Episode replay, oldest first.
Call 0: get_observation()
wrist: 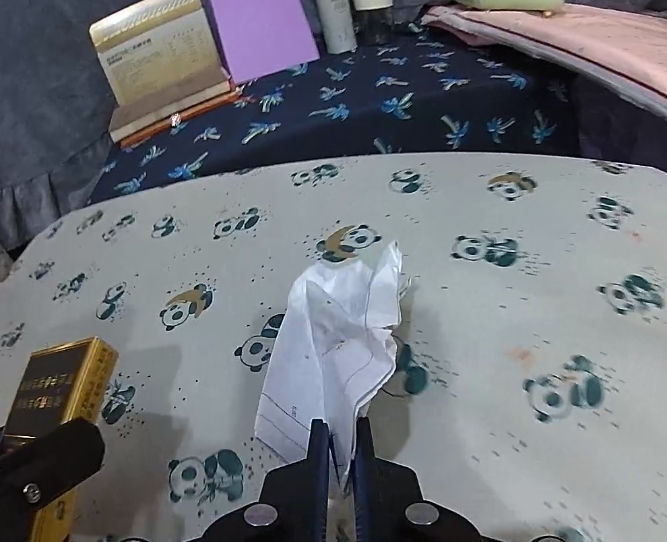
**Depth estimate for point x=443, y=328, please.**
7.2 inches

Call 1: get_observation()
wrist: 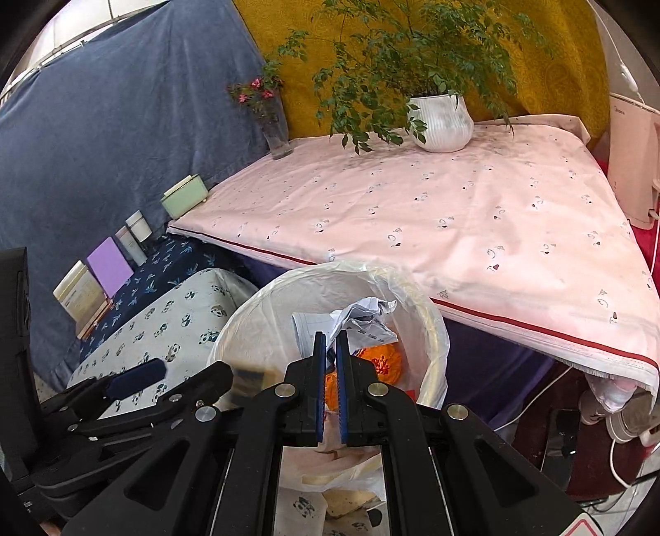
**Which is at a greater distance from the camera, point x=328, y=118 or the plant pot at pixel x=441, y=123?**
point x=328, y=118

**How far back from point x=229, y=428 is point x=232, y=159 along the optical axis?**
39.6 inches

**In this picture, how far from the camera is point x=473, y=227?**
10.8 inches

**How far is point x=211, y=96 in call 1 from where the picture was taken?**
33.1 inches

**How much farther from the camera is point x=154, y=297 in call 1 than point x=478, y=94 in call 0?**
7.0 inches

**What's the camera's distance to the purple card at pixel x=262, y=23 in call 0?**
26.6 inches

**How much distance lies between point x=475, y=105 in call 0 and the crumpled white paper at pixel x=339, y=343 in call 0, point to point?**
19.7 inches

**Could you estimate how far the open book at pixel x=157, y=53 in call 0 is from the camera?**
25.5 inches

